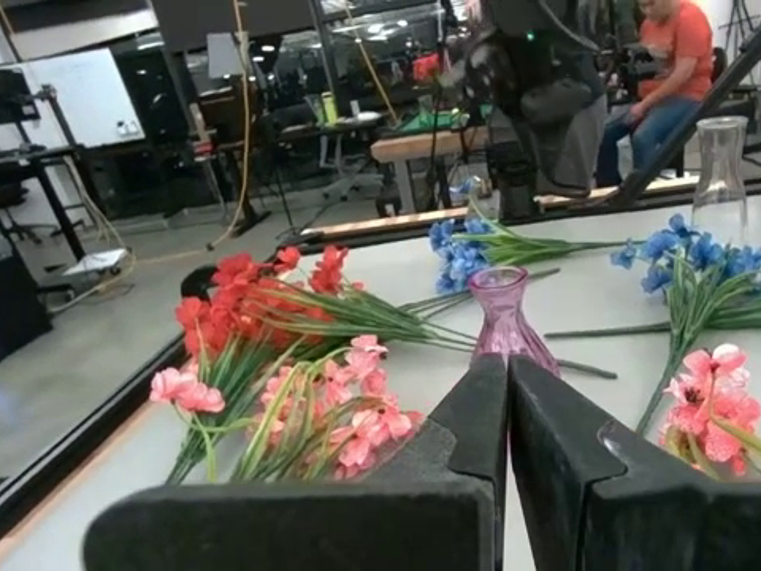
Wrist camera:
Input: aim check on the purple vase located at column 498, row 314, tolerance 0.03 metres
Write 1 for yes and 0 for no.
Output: 0
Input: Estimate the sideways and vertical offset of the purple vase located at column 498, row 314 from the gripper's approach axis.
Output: Right 0.6 inches; down 2.6 inches.
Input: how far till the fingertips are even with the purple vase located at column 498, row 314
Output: 7.7 inches.
